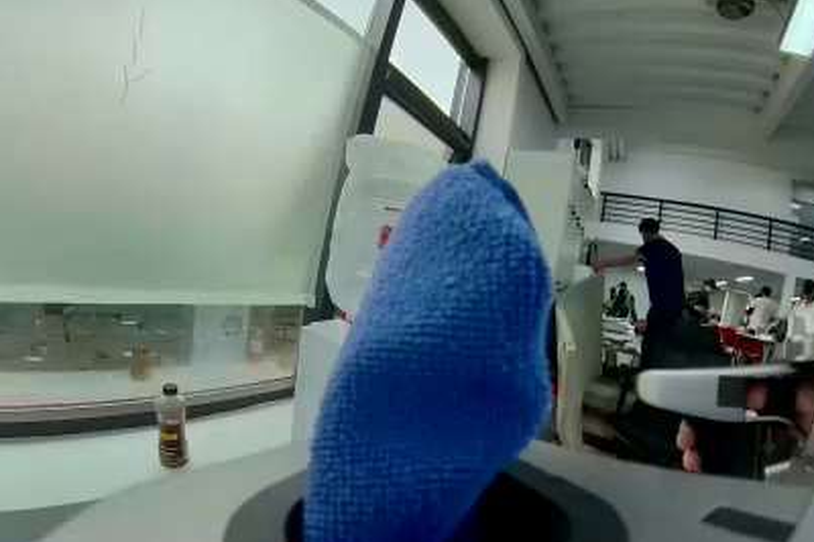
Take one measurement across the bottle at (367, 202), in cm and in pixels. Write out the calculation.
True size ≈ 35.4 cm
Edge pixels: (325, 274), (403, 142)
Apparent size = sqrt((403 - 325)^2 + (274 - 142)^2) = 153 px
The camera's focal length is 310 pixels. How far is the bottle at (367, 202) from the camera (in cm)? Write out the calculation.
Distance from the camera = focal length * true size / apparent size = 310 * 35.4 / 153 = 71.7 cm
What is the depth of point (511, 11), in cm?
150.4
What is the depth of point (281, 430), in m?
0.98
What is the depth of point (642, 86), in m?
2.00
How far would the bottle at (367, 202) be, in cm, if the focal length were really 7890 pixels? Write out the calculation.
Distance from the camera = focal length * true size / apparent size = 7890 * 35.4 / 153 = 1825.5 cm
